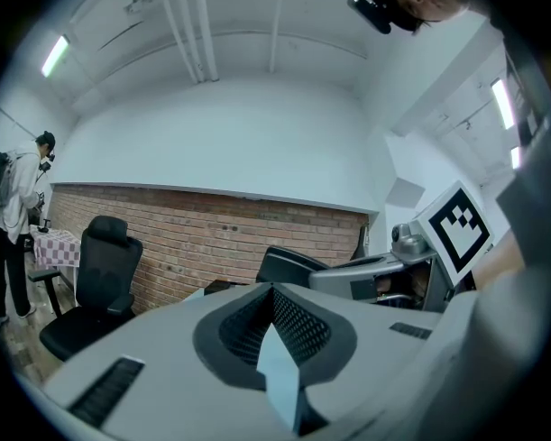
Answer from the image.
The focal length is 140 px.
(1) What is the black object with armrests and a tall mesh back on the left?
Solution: An office chair
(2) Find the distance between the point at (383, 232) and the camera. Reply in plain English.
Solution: The depth of the point at (383, 232) is 83.4cm.
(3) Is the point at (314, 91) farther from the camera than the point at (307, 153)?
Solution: yes
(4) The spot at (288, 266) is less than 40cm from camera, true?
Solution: yes
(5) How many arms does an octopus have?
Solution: An octopus has eight arms.
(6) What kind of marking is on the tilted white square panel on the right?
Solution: A blocky black and white marker pattern
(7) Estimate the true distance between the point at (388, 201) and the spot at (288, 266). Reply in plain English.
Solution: Measured point to point, the point at (388, 201) and the spot at (288, 266) are 106.7cm apart.
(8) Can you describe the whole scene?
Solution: This is a fisheye view of an indoor room with white upper walls, a brick lower wall and pipes along the ceiling. A gripper sits over a pale surface in the foreground, with a black office chair and a person wearing a backpack on the left. On the right there is some grey equipment with a black and white square marker, and part of another person is visible at the top.
